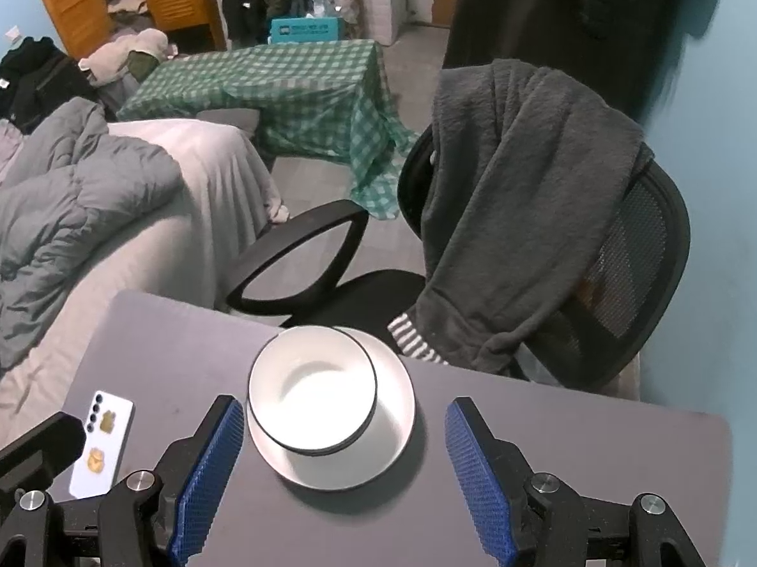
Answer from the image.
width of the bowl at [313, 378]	10.5 cm.
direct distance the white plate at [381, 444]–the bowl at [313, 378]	9.2 cm.
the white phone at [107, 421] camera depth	41.7 cm.
